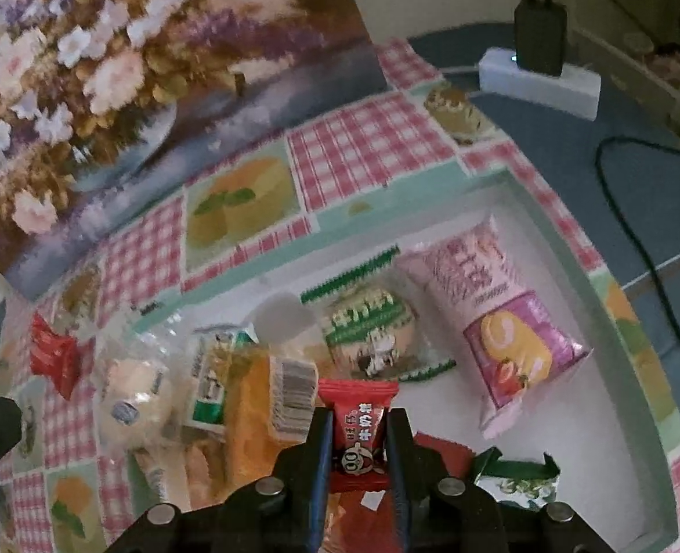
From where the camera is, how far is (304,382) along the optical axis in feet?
0.52

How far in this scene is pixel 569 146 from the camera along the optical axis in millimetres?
230

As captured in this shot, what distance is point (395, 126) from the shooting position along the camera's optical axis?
0.29m

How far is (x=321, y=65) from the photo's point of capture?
306 millimetres

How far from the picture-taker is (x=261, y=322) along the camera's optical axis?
0.761ft

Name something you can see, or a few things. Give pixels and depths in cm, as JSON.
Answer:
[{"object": "pink packet", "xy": [500, 322], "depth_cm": 14.6}, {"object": "bagged bun", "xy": [133, 391], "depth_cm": 15.0}, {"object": "white tray", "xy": [604, 442], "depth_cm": 12.8}, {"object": "white power strip", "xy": [551, 92], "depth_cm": 24.5}, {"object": "small red candy packet", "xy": [357, 431], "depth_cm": 10.7}]

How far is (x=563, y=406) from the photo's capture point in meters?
0.15

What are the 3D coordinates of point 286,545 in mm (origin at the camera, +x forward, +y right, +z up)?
(56, -11, -53)

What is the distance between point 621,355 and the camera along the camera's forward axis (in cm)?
13.0

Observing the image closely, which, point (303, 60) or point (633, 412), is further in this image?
point (303, 60)

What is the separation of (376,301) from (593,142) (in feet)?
0.76

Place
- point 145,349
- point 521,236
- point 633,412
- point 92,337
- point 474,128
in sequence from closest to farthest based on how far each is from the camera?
point 633,412 → point 521,236 → point 145,349 → point 474,128 → point 92,337

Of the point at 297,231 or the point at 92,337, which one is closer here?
the point at 297,231

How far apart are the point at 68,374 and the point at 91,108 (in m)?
0.28

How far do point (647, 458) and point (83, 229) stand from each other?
0.56m

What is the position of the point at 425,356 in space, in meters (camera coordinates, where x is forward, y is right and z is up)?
(0.172, 0.043, -0.040)

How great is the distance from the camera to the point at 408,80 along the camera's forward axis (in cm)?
32.9

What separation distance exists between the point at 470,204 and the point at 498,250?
0.195 feet
